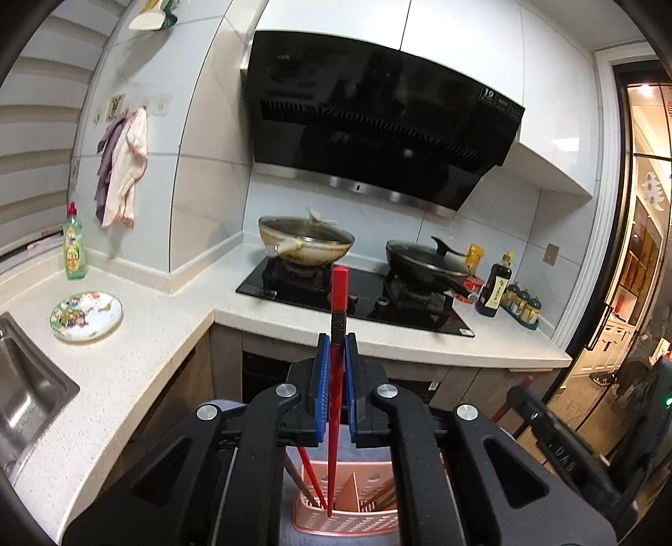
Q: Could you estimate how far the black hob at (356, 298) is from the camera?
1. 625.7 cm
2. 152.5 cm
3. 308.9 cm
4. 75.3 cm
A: 4.
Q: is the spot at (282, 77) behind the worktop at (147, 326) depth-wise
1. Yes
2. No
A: 1.
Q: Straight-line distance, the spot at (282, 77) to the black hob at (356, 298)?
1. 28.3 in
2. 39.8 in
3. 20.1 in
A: 1.
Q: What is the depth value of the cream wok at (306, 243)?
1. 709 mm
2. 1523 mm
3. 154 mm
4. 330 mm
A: 1.
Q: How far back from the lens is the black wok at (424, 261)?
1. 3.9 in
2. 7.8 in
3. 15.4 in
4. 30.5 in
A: 4.
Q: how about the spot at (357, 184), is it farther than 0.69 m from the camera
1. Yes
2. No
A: 1.
